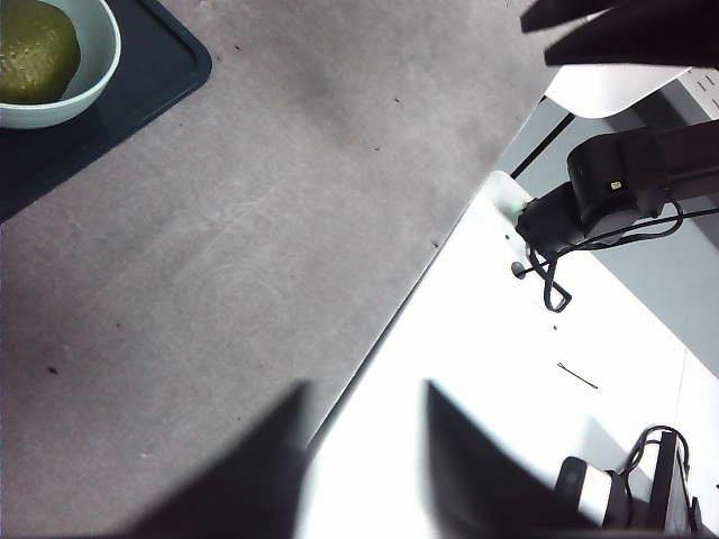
**Looking at this photo, is the spot at (174,350) or the spot at (394,261) farther from where the picture was taken? Answer in a sentence.**
That would be the spot at (394,261).

**what depth is the spot at (343,378) at
Answer in a sentence.**
That's 39.0 cm.

**What is the distance between the camera and the spot at (376,309)? Tell me briefly.**
Looks like 42.8 cm.

**The spot at (261,498) — depth? Tell me briefly.**
Roughly 7.4 cm from the viewpoint.

**Is the spot at (212,485) less than 4 cm out from the lens?**
No.

**Find the depth of the spot at (33,307). Tell me briefly.**
Estimated at 30.5 cm.

